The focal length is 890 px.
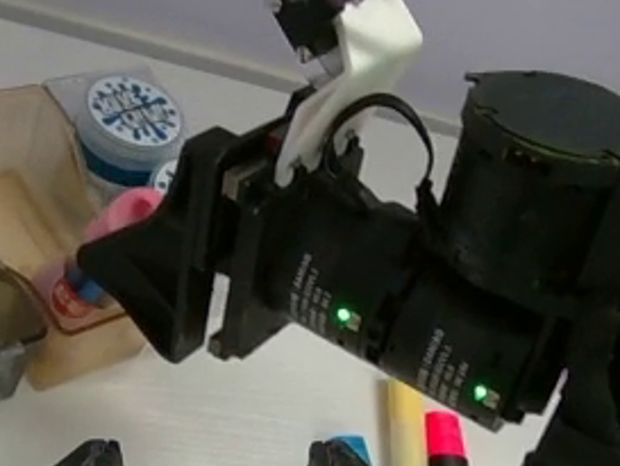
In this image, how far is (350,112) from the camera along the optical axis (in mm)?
325

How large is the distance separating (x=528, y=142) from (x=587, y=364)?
0.075 metres

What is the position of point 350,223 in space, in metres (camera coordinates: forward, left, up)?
(0.333, -0.015, 0.003)

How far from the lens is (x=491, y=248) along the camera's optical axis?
28.8 centimetres

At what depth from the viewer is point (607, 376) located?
0.288m

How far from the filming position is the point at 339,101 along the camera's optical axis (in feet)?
1.047

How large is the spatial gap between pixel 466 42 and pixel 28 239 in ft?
1.471

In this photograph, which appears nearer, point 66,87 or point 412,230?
point 412,230

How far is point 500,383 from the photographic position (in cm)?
30.6

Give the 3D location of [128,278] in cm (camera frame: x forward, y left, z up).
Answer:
(38.0, 7.8, -2.0)

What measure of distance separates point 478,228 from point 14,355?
23.8cm

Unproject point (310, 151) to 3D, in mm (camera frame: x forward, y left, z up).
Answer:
(330, 1, 29)

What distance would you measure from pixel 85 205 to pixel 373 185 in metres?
0.278

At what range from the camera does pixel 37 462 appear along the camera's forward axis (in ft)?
1.446

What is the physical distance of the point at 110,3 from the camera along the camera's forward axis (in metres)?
0.722

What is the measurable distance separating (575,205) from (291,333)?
1.069ft

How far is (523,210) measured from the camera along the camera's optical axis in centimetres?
27.8

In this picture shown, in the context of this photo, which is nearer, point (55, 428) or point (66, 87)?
point (55, 428)

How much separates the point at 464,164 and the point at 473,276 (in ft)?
0.119

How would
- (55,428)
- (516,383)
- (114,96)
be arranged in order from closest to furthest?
(516,383) < (55,428) < (114,96)

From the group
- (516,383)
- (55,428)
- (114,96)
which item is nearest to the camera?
(516,383)

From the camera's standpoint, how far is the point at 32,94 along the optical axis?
0.512 meters

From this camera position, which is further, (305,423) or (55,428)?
(305,423)
